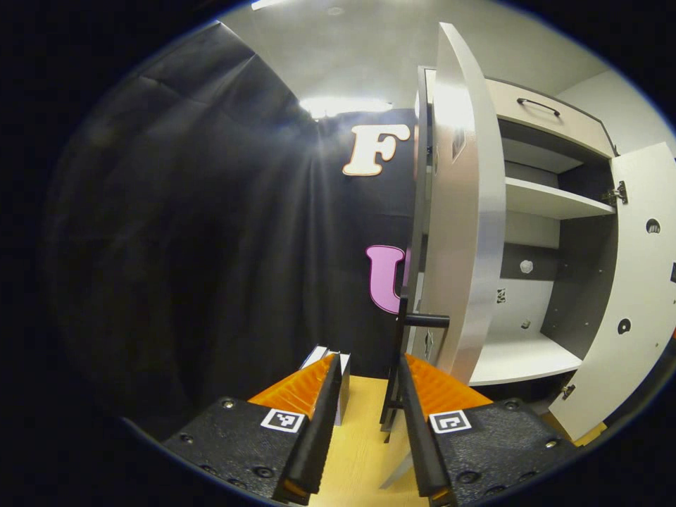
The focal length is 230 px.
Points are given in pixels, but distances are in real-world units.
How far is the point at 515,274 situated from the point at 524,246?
0.092m

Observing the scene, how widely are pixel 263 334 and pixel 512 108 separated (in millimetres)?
927

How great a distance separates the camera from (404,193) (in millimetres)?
718

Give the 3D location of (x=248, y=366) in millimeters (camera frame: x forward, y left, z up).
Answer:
(599, 302, -401)

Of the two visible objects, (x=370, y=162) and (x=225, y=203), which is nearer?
(x=225, y=203)

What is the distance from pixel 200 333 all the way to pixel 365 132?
0.956 meters

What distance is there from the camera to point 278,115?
0.627 meters

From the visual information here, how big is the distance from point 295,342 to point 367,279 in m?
0.376

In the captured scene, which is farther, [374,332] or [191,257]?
[374,332]

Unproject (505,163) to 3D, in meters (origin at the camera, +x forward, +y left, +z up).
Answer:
(0.465, -0.469, 0.306)

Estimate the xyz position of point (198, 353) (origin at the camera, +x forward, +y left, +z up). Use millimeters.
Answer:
(471, 397, -300)

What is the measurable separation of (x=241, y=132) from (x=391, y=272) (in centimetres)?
69.3

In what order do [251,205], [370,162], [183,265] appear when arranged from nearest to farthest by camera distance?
[183,265] < [251,205] < [370,162]

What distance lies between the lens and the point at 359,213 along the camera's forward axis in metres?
0.776

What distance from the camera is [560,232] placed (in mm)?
400

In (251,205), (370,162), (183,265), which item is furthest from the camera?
(370,162)

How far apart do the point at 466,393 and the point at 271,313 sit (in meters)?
0.693

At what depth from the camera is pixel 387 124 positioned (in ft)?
2.434

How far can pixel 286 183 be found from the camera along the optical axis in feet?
2.379

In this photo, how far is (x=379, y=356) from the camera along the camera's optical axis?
742mm

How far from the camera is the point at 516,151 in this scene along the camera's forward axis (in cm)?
37.2

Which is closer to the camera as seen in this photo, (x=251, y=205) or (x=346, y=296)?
(x=251, y=205)

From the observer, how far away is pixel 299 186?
0.777 meters
